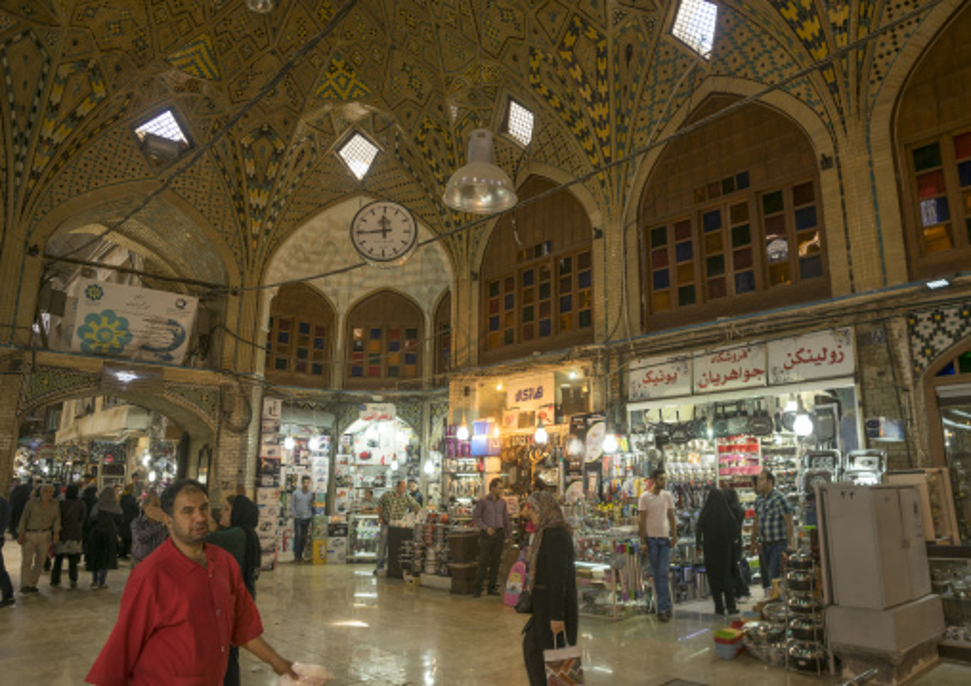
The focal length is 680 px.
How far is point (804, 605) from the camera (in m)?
5.770
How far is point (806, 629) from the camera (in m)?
5.719
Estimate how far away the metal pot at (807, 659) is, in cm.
563.3
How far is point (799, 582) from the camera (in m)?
5.842
